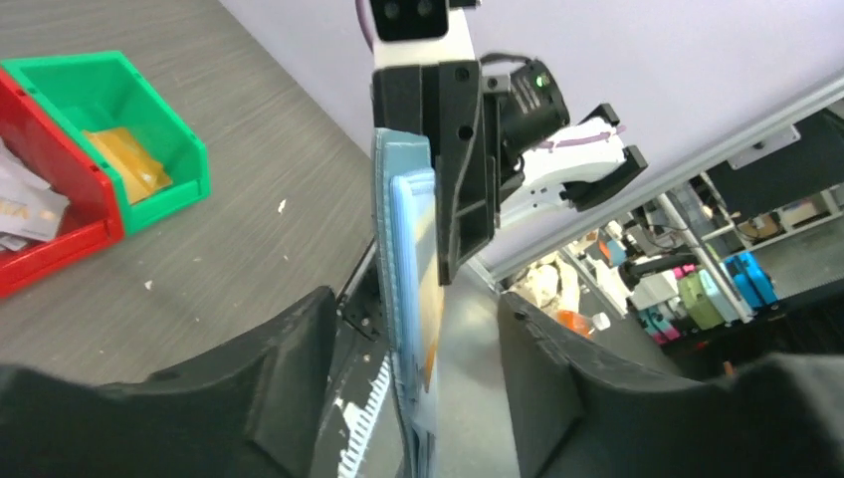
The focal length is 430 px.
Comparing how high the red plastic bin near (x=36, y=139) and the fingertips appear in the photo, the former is higher.
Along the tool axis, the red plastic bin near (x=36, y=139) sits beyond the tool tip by 246 mm.
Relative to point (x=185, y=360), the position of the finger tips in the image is higher.
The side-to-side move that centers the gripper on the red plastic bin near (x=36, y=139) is 357 mm to the left.
